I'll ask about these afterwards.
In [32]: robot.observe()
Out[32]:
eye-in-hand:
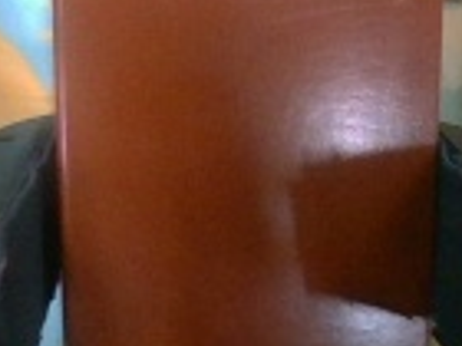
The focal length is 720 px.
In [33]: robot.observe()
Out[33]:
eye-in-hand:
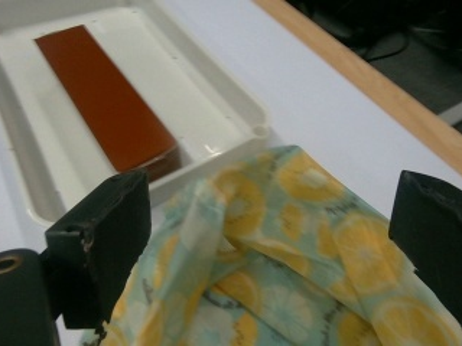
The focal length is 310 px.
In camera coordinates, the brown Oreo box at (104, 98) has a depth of 254mm.
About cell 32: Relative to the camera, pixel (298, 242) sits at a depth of 90mm.
